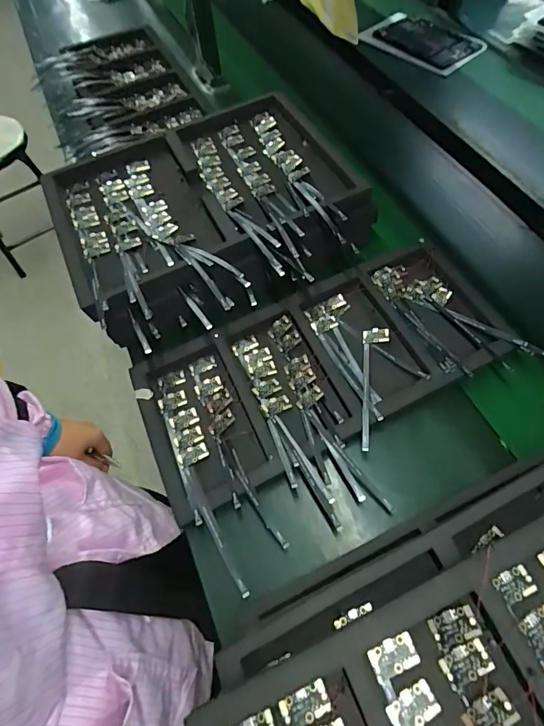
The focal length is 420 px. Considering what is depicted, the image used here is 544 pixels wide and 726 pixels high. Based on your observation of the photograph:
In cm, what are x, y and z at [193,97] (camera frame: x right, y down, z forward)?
(-15.5, -52.5, 80.2)

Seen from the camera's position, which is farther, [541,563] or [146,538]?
[146,538]

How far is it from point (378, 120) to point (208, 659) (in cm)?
125.6

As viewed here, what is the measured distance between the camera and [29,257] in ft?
5.396

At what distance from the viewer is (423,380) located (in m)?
0.544

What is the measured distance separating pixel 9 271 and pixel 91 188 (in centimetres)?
127.2

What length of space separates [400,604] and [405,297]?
411 millimetres

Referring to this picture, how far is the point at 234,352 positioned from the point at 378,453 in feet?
0.785

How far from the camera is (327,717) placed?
1.110 ft

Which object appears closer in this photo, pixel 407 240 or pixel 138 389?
pixel 138 389

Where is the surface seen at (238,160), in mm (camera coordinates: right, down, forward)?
(-55, -338, 680)

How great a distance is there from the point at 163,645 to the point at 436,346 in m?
0.461

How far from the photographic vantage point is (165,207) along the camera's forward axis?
64.7 centimetres

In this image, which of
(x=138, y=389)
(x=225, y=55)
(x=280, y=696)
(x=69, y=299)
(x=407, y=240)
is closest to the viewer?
(x=280, y=696)

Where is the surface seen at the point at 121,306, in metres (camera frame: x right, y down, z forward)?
(-0.202, -0.079, 0.579)

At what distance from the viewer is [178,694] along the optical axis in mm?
448

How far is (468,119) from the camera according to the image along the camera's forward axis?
3.993 ft

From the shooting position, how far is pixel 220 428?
55.7cm

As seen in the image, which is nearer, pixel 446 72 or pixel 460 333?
pixel 460 333

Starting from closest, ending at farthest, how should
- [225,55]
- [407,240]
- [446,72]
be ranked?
[407,240], [225,55], [446,72]

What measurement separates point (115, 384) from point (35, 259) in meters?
0.598

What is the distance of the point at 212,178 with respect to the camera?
665 mm

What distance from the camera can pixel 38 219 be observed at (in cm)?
160.0
